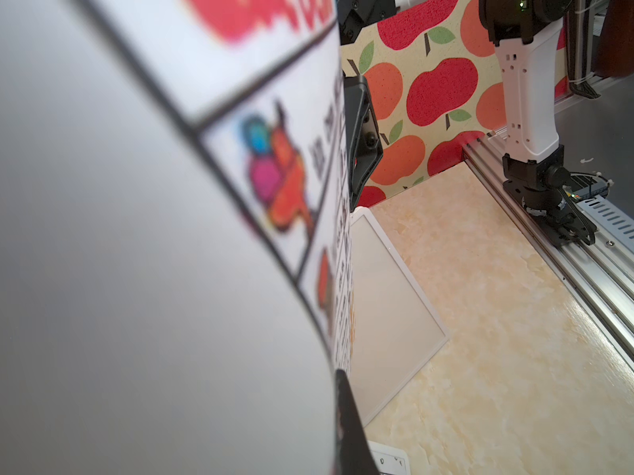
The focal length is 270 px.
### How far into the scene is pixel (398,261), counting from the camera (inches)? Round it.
Around 16 in.

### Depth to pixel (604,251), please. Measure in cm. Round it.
The depth is 43 cm.

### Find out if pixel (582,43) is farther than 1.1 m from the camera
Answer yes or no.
No

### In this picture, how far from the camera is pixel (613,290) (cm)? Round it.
Close to 39 cm.

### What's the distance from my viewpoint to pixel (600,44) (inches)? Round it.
Depth: 24 in.

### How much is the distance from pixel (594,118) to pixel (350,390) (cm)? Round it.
roughly 88 cm

